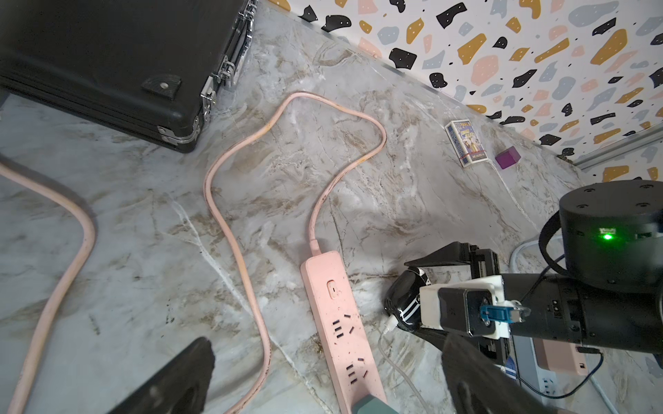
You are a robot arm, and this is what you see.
Question: Would a 8 in advance of the TCP along its approach vector fall short of the pink power strip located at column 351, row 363? Write 1 for yes and 0 for no.
Answer: 0

Question: Robot, how far forward along the gripper's pointing direction is the case located at column 127, row 63 from your fingertips in inches?
Answer: 6.8 in

Question: need to line up on the pink power strip, how much each way
(in inches)
Answer: right: 0.9 in, then down: 5.6 in

Question: Report the case located at column 127, row 63's offset above or below the gripper's aim line in the gripper frame. (in inches)
Answer: up: 4.2 in

